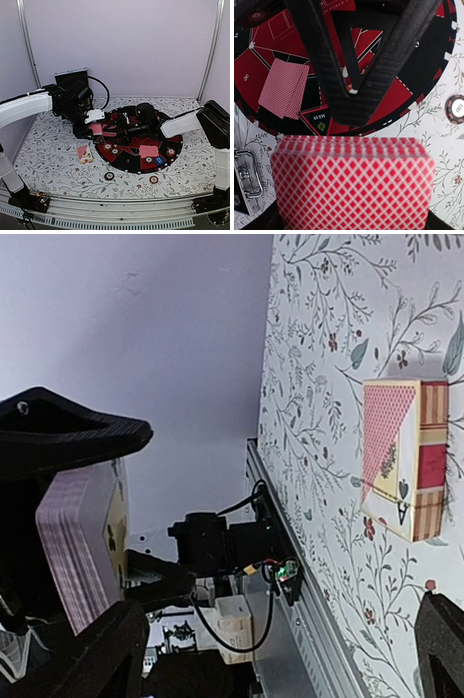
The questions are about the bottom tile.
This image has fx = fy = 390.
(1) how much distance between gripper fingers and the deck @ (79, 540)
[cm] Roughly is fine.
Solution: Approx. 6 centimeters
